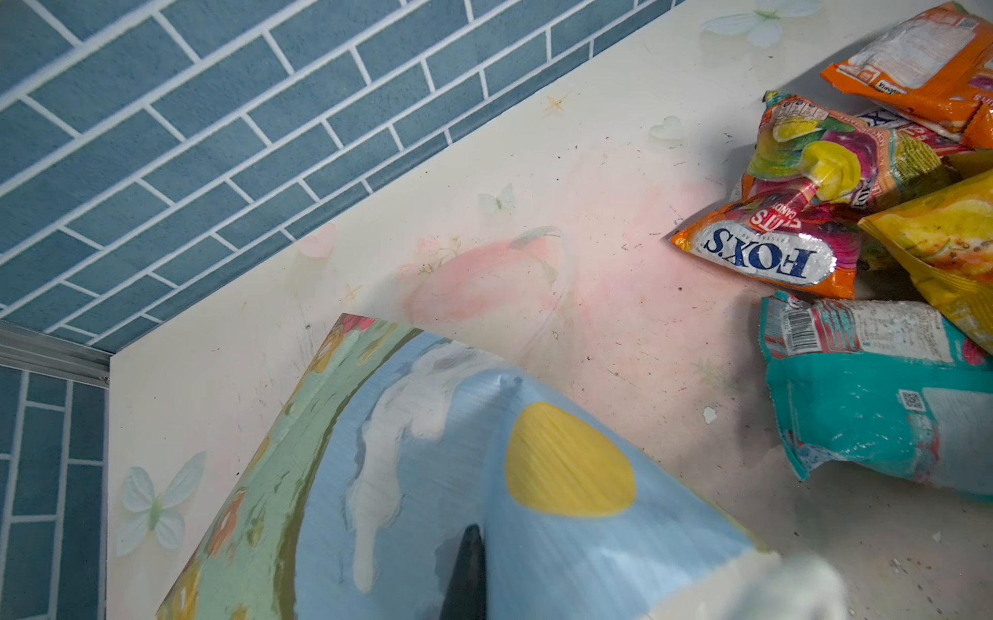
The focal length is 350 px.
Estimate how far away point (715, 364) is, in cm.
28.7
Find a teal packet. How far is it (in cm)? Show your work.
Location: (881, 382)
Edge pixels: (872, 469), (884, 301)
Size in pixels = √((884 − 872)² + (469 − 301)²) = 168 px
Actual size ≈ 11.0 cm
Depth = focal length × actual size ÷ size in pixels = 350 × 11.0 ÷ 168 = 22.9 cm
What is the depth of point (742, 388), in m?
0.276
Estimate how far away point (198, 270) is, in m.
0.457
